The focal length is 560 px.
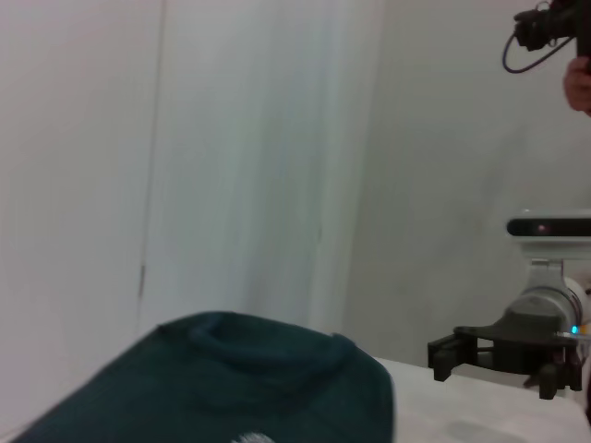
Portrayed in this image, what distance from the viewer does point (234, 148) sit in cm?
86.0

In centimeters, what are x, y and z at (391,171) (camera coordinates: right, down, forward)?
(27.3, -14.1, 150.4)

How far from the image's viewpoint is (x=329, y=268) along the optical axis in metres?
1.420

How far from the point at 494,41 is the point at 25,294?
3.963ft

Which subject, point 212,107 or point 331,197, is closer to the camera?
point 212,107

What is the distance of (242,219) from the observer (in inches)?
36.65

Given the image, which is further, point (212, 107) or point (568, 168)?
point (568, 168)

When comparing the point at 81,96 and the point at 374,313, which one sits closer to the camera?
the point at 81,96

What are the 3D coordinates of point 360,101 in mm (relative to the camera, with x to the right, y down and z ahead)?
(178, -307, 1415)

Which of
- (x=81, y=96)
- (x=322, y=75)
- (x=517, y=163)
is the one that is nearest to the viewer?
(x=81, y=96)

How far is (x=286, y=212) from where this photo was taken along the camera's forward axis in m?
1.104

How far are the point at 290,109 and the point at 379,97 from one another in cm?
52.5

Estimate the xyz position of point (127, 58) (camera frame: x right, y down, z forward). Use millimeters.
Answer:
(-174, -178, 609)

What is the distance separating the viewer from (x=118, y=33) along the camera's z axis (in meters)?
0.589

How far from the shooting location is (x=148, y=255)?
27.84 inches

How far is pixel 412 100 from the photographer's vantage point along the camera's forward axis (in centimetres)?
145.1

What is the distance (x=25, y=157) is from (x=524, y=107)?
118.9 centimetres

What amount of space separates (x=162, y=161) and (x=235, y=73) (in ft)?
0.664

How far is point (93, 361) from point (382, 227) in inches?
40.27

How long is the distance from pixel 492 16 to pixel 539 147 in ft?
1.086

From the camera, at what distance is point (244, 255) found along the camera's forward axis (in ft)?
3.160

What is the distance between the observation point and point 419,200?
149.2 cm

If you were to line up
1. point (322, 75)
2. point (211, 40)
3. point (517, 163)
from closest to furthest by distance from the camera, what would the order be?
point (211, 40) < point (322, 75) < point (517, 163)
